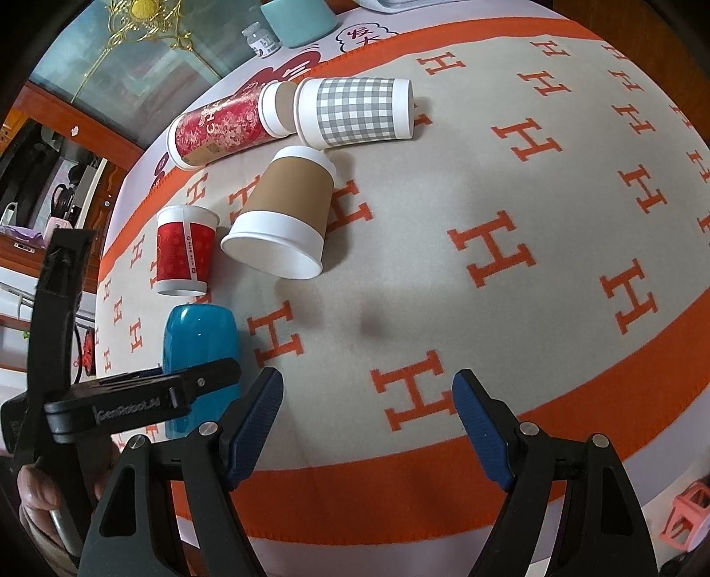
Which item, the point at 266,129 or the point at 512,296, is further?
the point at 266,129

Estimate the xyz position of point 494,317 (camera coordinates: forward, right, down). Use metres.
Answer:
(0.163, 0.082, 0.008)

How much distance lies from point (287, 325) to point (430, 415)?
0.126m

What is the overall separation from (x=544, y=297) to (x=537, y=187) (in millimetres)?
86

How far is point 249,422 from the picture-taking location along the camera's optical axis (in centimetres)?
8.2

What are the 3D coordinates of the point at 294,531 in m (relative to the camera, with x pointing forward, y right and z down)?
(0.175, -0.065, 0.203)

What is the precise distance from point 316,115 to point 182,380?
206mm

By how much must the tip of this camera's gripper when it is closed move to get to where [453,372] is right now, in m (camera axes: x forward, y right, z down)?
(0.036, 0.054, 0.007)

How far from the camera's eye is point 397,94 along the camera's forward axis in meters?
0.157

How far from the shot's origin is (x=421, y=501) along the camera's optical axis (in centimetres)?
15.3

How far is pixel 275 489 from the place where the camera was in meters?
0.188

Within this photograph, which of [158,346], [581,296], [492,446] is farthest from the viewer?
[158,346]

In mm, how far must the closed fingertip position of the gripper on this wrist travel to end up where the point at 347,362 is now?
61

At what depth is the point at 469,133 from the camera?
0.189 m

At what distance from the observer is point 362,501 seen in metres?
0.165

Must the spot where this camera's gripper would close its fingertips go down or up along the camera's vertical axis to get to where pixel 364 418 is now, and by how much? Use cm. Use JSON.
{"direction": "down", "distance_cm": 4.2}

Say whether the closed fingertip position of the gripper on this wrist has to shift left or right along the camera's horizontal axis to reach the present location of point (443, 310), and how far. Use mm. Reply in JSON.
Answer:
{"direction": "right", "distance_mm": 49}

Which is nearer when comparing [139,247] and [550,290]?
[550,290]

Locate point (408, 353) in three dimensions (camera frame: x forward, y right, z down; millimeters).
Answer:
(177, 27, 32)

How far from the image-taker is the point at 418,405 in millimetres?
168

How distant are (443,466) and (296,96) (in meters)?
0.294

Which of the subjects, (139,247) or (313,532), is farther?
(139,247)

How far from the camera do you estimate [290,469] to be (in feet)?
0.614

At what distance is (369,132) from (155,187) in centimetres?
46.1

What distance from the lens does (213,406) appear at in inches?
6.75

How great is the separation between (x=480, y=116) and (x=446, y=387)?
231 millimetres

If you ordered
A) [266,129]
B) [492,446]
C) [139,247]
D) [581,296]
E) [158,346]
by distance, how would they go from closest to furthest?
1. [492,446]
2. [581,296]
3. [266,129]
4. [158,346]
5. [139,247]
